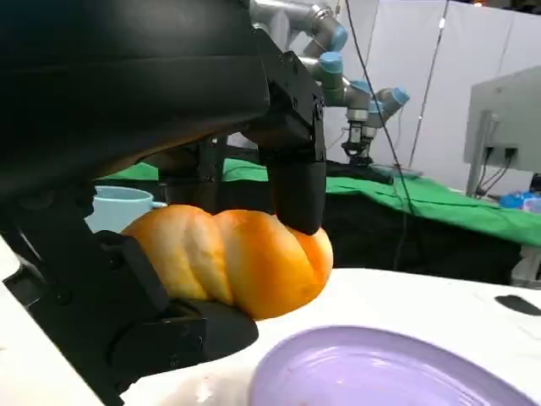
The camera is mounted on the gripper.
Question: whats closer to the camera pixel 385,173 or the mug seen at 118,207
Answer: The mug seen at 118,207

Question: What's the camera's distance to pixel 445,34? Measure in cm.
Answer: 193.1 centimetres

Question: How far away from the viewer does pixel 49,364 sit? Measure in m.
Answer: 0.235 metres

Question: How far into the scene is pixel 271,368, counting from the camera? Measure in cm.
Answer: 23.6 centimetres

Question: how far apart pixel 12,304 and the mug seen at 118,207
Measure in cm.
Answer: 12.5 centimetres

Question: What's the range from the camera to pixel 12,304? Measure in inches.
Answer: 11.7 inches

